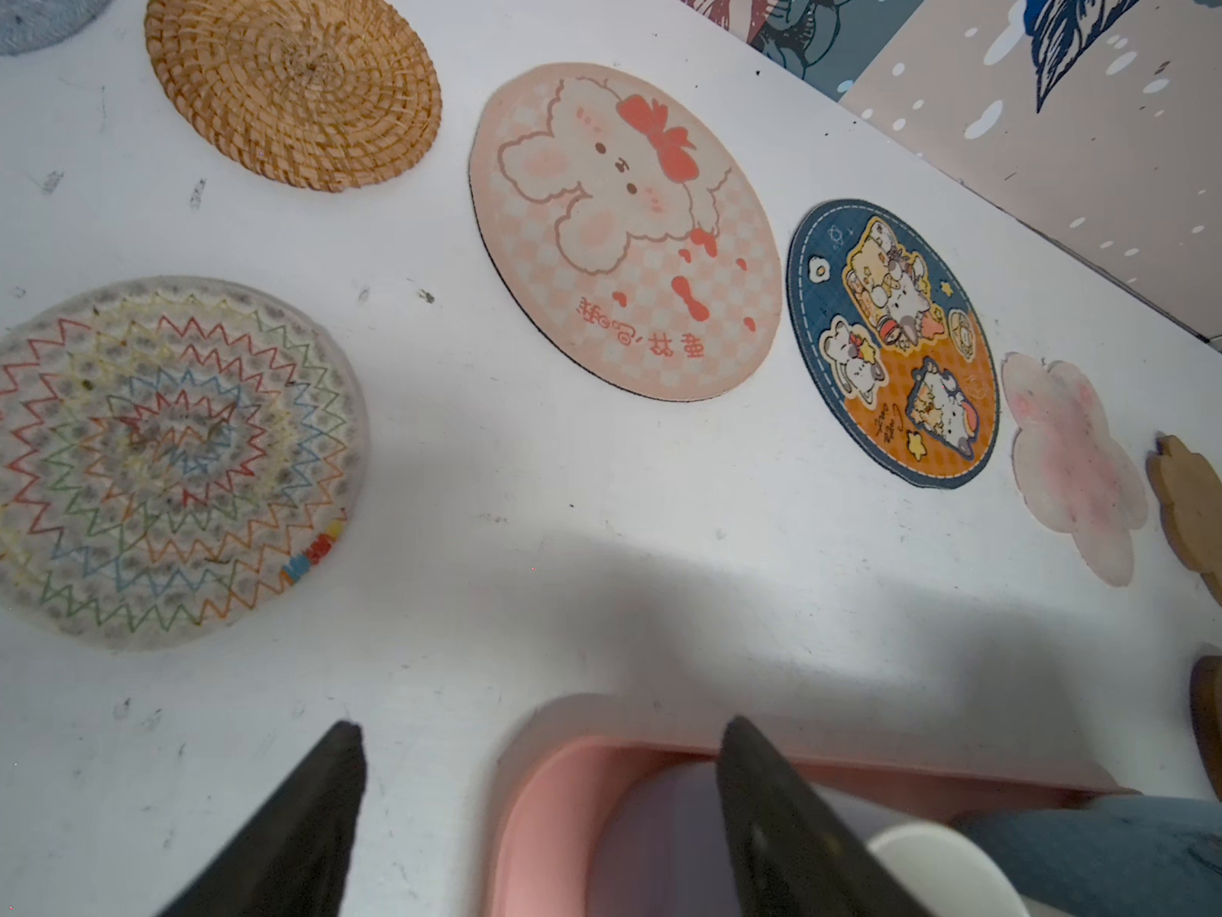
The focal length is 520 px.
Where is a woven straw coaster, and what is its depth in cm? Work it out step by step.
Location: (156, 431)
Endpoints: (91, 292), (216, 628)
Span in the image = sqrt((216 - 91)^2 + (628 - 292)^2) = 358 px
True span ≈ 10.4 cm
Depth = focal length * true span / span in the image = 520 * 10.4 / 358 = 15.1 cm
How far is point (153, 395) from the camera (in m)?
0.16
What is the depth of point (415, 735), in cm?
16.3
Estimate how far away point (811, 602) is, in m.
0.24
